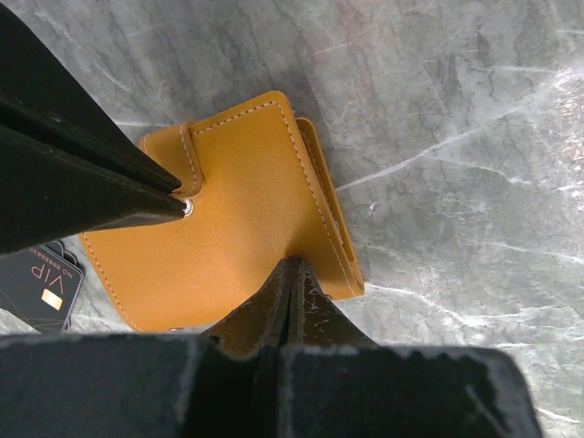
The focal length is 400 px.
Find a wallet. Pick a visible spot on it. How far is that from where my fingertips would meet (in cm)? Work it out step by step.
Where the fingertips would meet: pixel (296, 267), depth ≈ 14.9 cm
Wallet: pixel (183, 268), depth ≈ 15.6 cm
Ahead = object depth - fingertip depth = 15.6 - 14.9 = 0.7 cm
Right of the fingertips ≈ -4.5 cm
Down from the fingertips ≈ 0.1 cm
Total distance = √(ahead² + right² + down²) = √(0.7² + (-4.5)² + 0.1²) = 4.6 cm
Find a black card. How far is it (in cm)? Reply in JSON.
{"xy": [25, 282], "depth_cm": 20.0}
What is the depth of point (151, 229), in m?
0.152
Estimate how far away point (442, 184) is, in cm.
13.9
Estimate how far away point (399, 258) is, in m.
0.153
